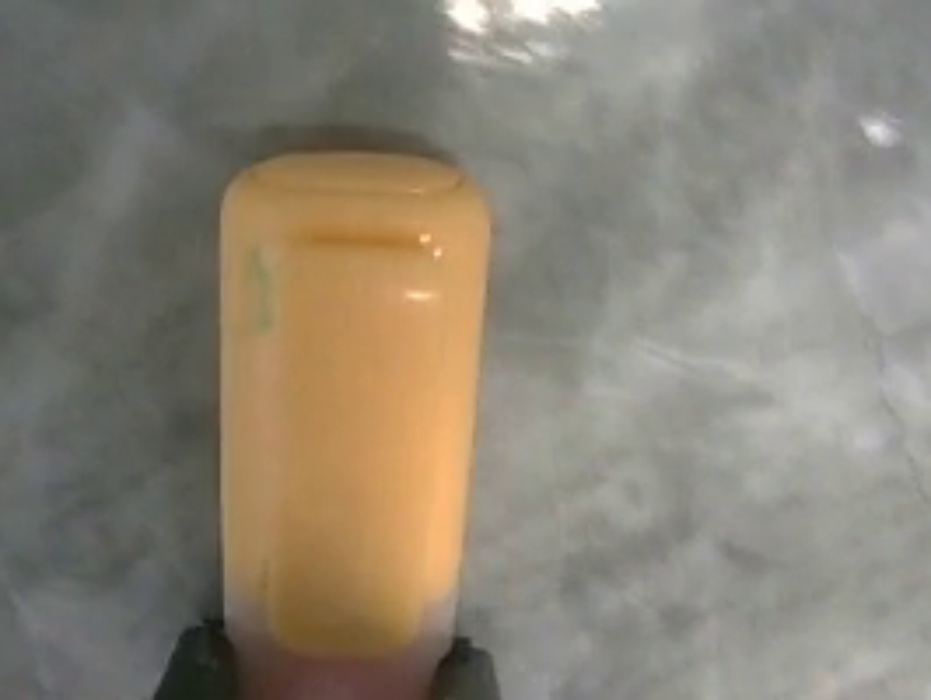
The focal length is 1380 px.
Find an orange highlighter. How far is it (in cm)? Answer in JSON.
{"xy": [351, 250], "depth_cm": 11.5}
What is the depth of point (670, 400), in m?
0.141
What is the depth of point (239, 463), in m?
0.127
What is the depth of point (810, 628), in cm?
15.7
